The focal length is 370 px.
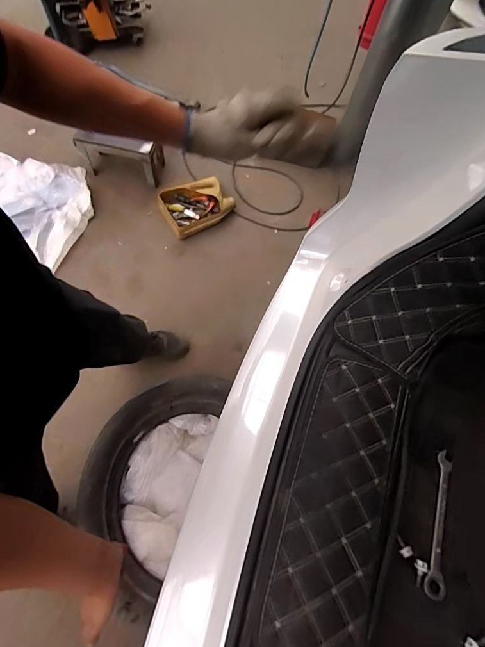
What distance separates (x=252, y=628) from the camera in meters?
0.448

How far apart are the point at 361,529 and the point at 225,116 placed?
520 millimetres

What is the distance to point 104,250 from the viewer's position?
4.765ft

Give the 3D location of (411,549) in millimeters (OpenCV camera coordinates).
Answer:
(203, 270, 502)

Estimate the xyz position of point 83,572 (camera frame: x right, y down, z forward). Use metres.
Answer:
(-0.203, 0.308, 0.494)

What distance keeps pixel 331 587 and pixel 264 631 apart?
3.36 inches

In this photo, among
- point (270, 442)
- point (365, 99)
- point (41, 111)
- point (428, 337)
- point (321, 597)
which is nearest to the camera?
point (41, 111)

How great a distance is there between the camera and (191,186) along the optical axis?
147.9 cm

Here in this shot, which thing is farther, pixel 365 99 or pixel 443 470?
pixel 365 99

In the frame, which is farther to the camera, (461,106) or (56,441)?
(56,441)

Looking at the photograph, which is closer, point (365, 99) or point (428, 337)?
point (428, 337)

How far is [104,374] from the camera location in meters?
1.249

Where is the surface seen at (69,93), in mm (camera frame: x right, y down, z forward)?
(-200, -266, 380)

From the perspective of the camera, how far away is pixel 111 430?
3.362 ft

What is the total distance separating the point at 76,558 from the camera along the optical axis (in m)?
0.484

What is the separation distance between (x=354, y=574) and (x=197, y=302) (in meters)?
1.069

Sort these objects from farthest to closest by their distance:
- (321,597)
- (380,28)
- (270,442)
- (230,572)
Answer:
(380,28) → (270,442) → (230,572) → (321,597)

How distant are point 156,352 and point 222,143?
92.7 centimetres

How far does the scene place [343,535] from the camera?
0.472m

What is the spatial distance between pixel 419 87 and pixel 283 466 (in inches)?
19.59

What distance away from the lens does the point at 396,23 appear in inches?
45.11

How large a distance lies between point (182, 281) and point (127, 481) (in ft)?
2.385

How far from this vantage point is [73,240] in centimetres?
145.8
